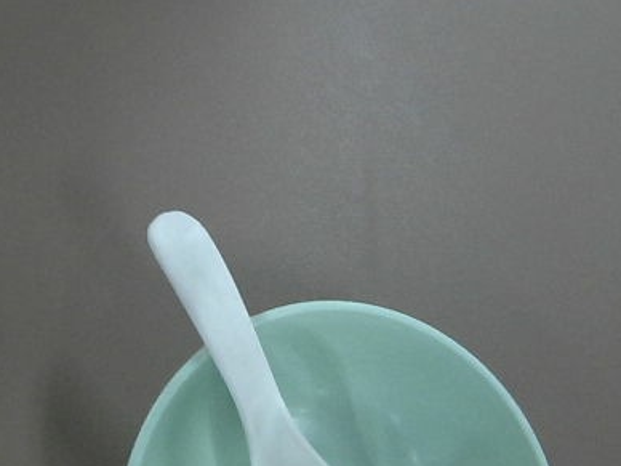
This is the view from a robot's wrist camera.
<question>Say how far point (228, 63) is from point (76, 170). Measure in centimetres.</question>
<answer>roughly 8.3 centimetres</answer>
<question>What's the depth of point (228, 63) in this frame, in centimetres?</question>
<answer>roughly 32.4 centimetres</answer>
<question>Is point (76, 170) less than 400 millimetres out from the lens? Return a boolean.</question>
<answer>true</answer>
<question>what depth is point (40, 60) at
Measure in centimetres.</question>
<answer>roughly 29.9 centimetres</answer>
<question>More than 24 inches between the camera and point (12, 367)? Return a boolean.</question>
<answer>false</answer>
